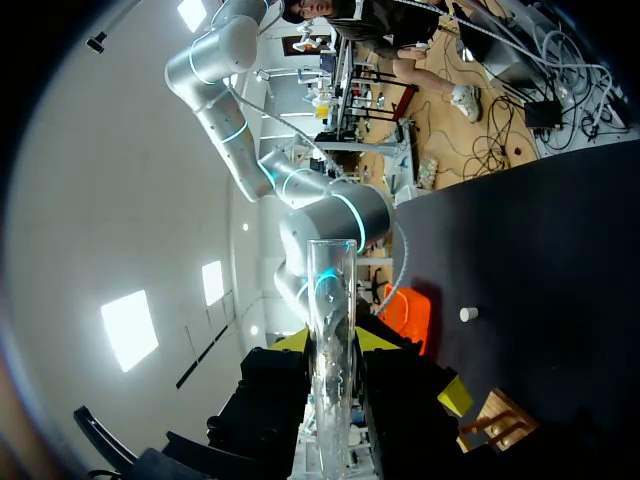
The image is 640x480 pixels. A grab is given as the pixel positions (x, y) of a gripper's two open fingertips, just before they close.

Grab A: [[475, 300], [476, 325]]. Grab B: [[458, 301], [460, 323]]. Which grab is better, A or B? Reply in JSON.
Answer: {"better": "A", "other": "misses"}

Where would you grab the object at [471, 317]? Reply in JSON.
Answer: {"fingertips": [[471, 300], [474, 326]]}

